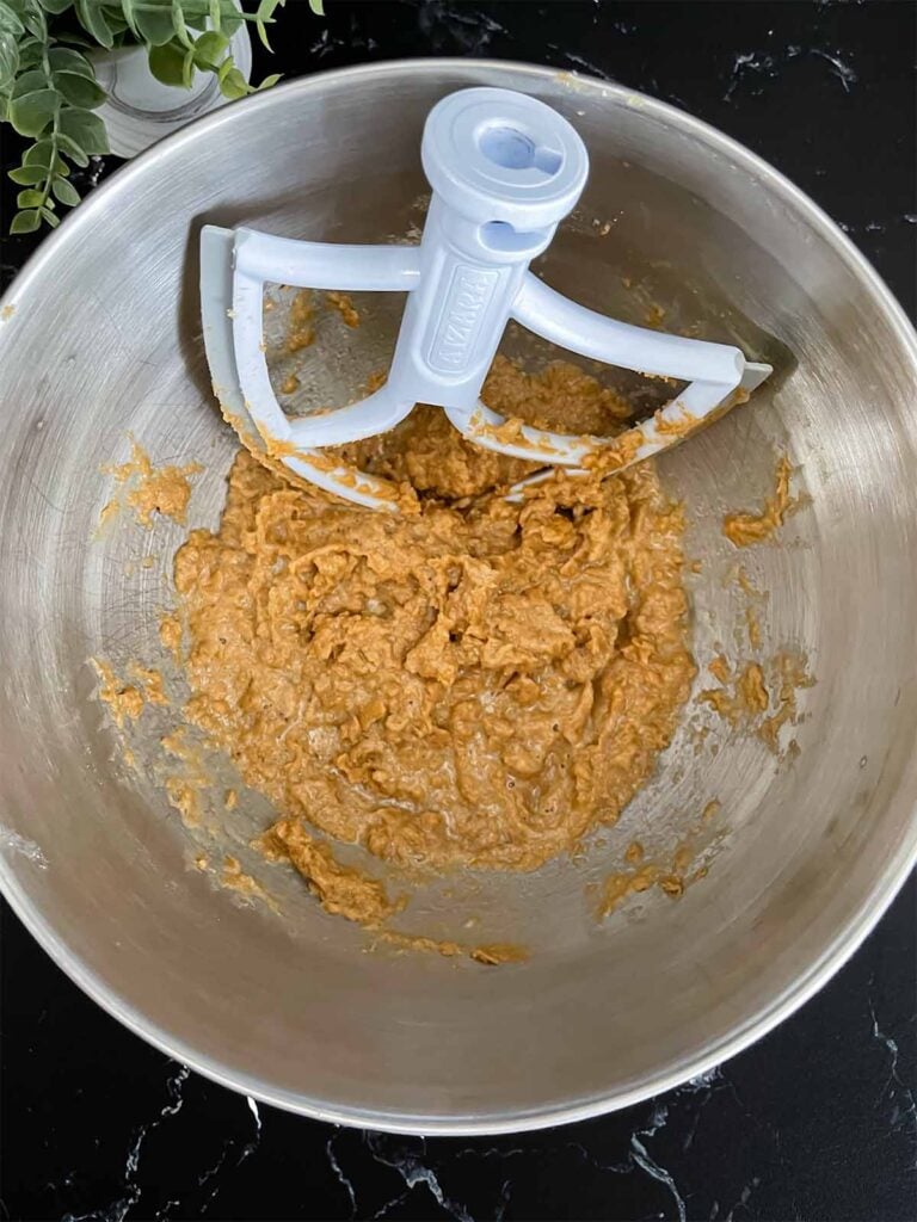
What's the camera depth reading for the beige batter at pixel (443, 648)? In cm, please. Digits only. 45.2
If I'm looking through this camera, how far away is the white plastic paddle attachment at pixel (450, 304)? In cm, please. Digits only. 39.0
The surface at (662, 940) — depth? In cm, please. Digits only. 41.8
